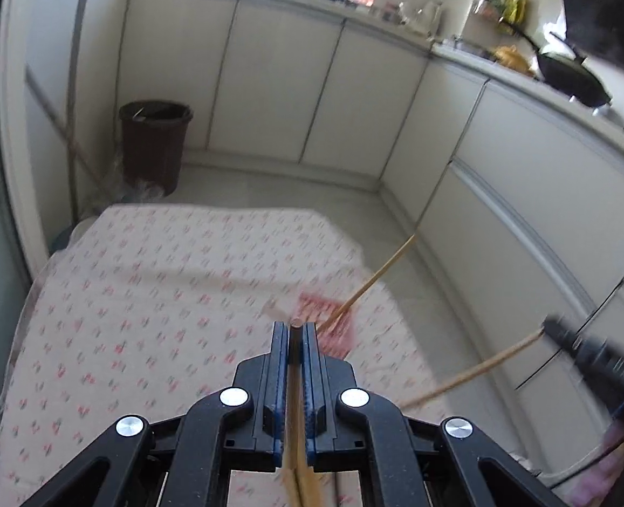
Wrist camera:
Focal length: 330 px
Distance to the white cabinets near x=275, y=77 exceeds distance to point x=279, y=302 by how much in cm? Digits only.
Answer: 61
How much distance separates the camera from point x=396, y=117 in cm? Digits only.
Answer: 136
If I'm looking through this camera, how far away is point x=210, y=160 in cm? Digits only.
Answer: 132
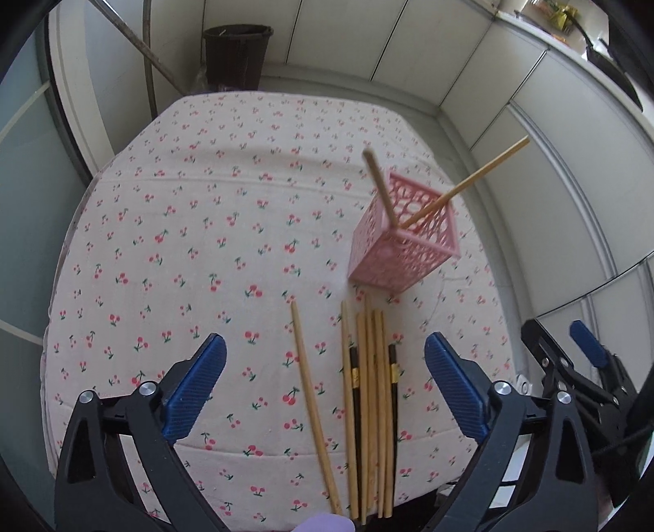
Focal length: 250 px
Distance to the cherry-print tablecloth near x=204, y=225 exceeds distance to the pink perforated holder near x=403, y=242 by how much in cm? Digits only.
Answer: 6
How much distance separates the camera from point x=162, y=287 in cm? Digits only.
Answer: 22
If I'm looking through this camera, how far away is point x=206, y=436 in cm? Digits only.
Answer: 17
